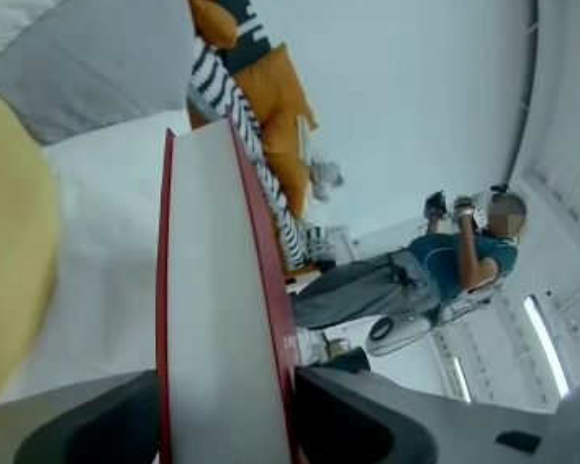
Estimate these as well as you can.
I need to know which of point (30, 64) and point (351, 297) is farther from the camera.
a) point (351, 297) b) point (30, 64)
a
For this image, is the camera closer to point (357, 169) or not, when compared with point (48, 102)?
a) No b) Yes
a
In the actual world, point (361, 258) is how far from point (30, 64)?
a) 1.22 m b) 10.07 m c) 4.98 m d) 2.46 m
d
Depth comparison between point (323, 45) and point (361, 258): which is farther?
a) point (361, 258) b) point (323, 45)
a
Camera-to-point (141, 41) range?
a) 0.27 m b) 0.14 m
a
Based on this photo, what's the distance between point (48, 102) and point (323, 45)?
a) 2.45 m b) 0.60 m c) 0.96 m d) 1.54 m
d
